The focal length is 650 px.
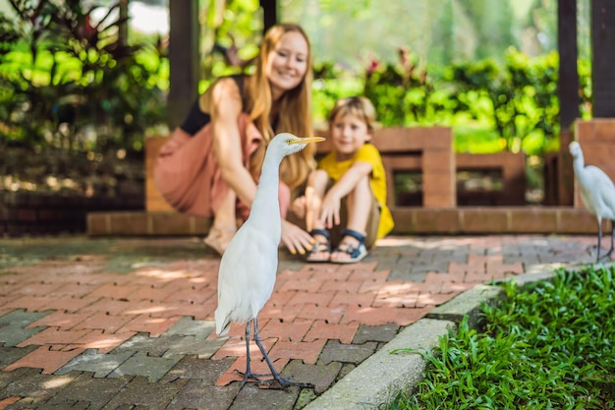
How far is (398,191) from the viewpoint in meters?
8.14

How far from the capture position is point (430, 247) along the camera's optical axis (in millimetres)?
4625

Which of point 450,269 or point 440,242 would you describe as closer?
point 450,269

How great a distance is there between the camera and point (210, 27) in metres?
10.6

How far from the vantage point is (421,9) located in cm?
1164

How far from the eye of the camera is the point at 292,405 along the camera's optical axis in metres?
1.84

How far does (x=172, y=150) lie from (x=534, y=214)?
298 cm

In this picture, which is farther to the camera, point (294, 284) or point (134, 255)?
point (134, 255)

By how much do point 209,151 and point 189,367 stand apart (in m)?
2.20

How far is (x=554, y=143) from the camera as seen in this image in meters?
6.47

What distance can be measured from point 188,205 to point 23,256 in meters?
1.21

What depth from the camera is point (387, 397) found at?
6.29 ft

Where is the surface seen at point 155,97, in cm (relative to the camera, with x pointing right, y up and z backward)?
(-200, 141, -852)

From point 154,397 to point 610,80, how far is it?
4904 millimetres

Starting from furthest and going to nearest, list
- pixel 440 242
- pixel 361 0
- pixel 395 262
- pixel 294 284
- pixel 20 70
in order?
pixel 361 0
pixel 20 70
pixel 440 242
pixel 395 262
pixel 294 284

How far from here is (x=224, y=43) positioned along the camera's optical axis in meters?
11.0

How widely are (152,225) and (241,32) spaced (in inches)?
253

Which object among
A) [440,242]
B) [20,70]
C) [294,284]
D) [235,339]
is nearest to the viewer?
[235,339]

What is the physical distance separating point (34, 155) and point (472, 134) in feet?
21.7

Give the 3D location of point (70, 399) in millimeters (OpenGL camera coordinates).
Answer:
(-690, -566, -1881)

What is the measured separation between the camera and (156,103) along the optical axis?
8.67 meters

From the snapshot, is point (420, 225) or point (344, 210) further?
point (420, 225)

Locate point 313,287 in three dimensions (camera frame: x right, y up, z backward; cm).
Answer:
(3, -42, -325)
